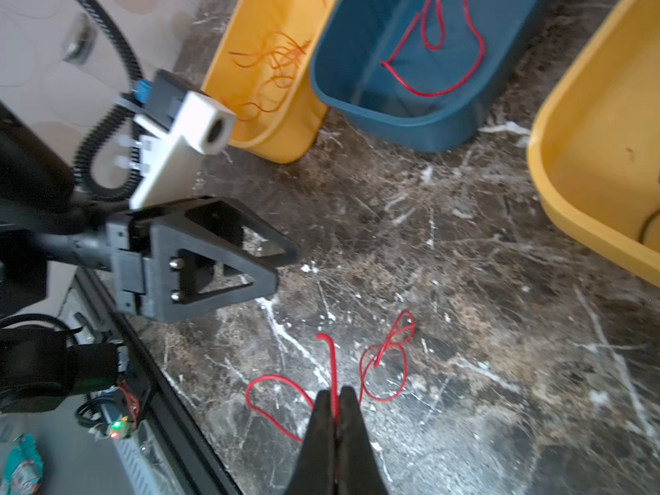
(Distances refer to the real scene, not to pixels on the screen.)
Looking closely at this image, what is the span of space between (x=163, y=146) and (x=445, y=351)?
0.793 ft

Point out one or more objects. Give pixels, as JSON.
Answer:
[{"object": "red cable", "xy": [333, 364]}]

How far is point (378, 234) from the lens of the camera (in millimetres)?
259

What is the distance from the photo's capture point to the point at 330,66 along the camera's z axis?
10.44 inches

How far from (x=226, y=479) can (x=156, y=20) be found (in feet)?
2.497

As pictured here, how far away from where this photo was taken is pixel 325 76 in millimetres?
263

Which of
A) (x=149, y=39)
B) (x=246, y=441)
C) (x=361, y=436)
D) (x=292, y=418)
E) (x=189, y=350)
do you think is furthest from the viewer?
(x=149, y=39)

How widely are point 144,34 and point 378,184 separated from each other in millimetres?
622

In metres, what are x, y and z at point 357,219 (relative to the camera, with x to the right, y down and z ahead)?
(0.028, -0.026, 0.273)

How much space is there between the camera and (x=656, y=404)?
0.149 meters

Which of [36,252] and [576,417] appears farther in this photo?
[36,252]

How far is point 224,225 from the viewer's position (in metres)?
0.243

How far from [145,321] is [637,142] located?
0.580 metres

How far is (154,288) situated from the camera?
0.179 m

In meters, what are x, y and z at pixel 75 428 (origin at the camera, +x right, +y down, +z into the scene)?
(-0.429, 0.286, 0.480)

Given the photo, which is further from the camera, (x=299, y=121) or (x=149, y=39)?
(x=149, y=39)

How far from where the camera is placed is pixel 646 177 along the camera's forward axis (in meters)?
0.166

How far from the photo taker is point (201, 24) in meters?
0.539
